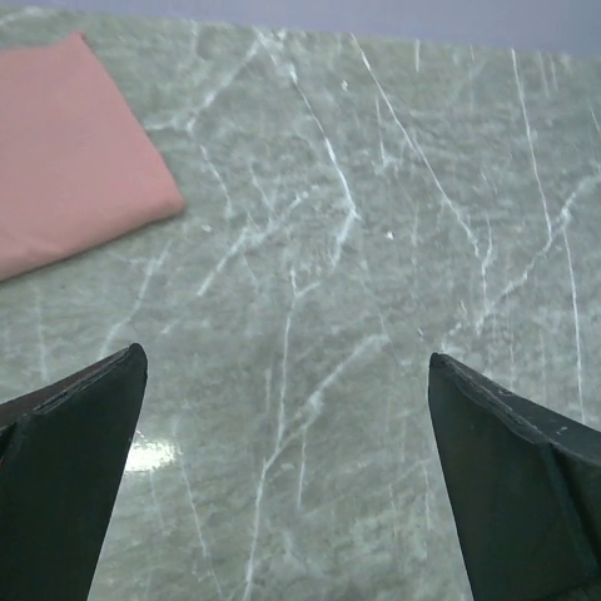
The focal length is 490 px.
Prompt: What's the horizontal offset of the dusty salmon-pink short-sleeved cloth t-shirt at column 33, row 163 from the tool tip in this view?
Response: Left 22.1 cm

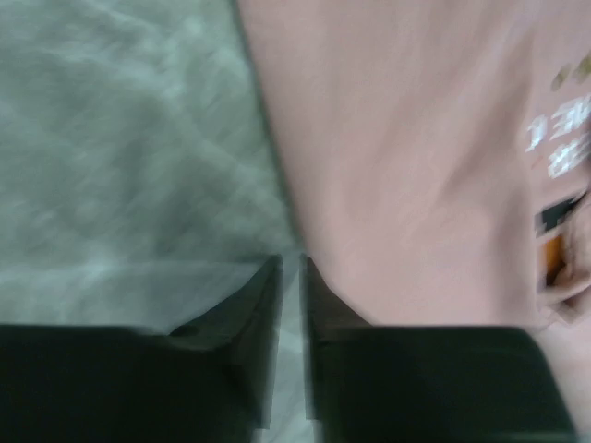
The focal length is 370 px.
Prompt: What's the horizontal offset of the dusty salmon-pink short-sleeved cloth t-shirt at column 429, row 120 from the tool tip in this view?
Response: Right 5.8 cm

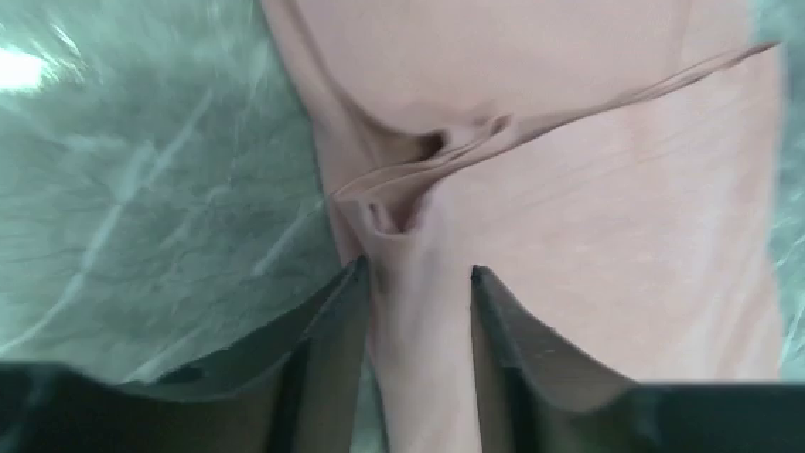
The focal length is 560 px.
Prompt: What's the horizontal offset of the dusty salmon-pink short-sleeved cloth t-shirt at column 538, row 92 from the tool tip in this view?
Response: Right 4.5 cm

